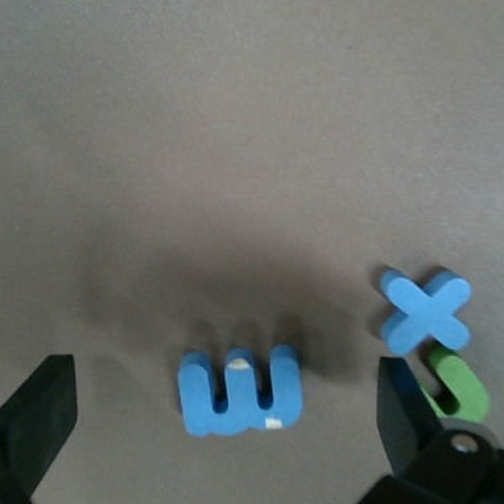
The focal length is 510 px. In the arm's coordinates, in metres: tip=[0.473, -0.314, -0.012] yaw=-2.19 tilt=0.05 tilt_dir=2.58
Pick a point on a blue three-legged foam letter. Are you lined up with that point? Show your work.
Blue three-legged foam letter: at (239, 393)
Spot straight below the gripper: (226, 386)
Offset right in the picture ≈ 0.004 m
Offset up in the picture ≈ 0.003 m
Picture right, in the arm's axes = (cos(yaw), sin(yaw)) = (cos(-2.19), sin(-2.19)) = (-0.580, -0.814)
Picture up, in the arm's axes = (-sin(yaw), cos(yaw)) = (0.814, -0.580)
Move = offset right * picture right + offset up * picture up = 0.004 * (-0.580, -0.814) + 0.003 * (0.814, -0.580) = (0.000, -0.005) m
Target = tip + move = (0.473, -0.314) + (0.000, -0.005) = (0.473, -0.319) m
Length of the move = sqrt(0.000^2 + (-0.005)^2) = 0.005 m
Lined up (within 0.02 m)? 0.005 < 0.02, so yes
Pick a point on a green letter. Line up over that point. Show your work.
Green letter: at (455, 388)
Spot straight below the gripper: (226, 386)
Offset right in the picture ≈ 0.070 m
Offset up in the picture ≈ 0.004 m
Picture right, in the arm's axes = (cos(yaw), sin(yaw)) = (cos(-2.19), sin(-2.19)) = (-0.580, -0.814)
Picture up, in the arm's axes = (-sin(yaw), cos(yaw)) = (0.814, -0.580)
Move = offset right * picture right + offset up * picture up = 0.070 * (-0.580, -0.814) + 0.004 * (0.814, -0.580) = (-0.037, -0.059) m
Target = tip + move = (0.473, -0.314) + (-0.037, -0.059) = (0.436, -0.373) m
Length of the move = sqrt((-0.037)^2 + (-0.059)^2) = 0.070 m
Lined up to begin with (within 0.02 m)? 0.070 >= 0.02, so no
